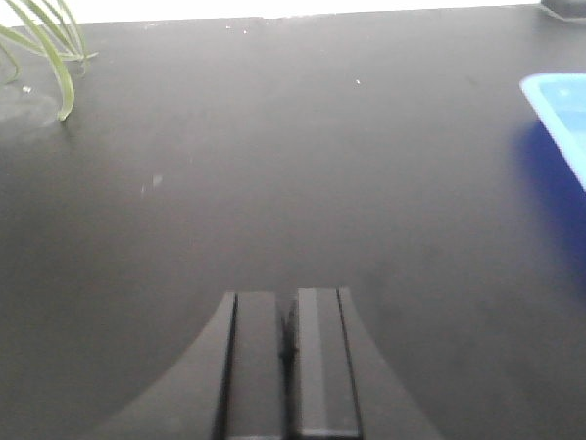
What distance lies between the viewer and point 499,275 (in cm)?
31.0

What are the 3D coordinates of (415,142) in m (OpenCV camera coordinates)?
(0.112, -0.072, 0.445)

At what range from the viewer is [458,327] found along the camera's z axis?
279 millimetres

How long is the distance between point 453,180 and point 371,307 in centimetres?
15.7

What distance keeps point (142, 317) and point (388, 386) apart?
0.788ft

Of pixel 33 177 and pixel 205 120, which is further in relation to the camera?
pixel 205 120

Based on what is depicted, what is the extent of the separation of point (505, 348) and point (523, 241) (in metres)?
0.096

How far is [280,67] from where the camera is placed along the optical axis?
1.996ft

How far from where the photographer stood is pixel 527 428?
231 millimetres

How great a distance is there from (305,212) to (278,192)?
35mm

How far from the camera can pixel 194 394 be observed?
3.06 inches

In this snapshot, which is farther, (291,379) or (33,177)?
(33,177)

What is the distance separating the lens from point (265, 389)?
0.085 meters

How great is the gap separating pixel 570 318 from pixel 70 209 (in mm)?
358

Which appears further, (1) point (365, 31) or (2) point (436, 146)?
(1) point (365, 31)

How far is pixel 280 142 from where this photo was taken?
45.6 centimetres

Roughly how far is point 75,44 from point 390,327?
2.116ft

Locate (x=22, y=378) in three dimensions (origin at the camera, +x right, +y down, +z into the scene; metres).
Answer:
(-0.146, 0.085, 0.263)

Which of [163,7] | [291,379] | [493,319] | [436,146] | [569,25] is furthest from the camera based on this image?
[163,7]

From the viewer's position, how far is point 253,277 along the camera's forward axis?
1.037 ft

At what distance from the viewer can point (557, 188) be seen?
0.380 meters

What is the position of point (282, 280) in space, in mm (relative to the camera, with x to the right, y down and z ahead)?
(-7, 39, 313)

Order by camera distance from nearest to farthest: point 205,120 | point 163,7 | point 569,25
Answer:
point 205,120, point 569,25, point 163,7
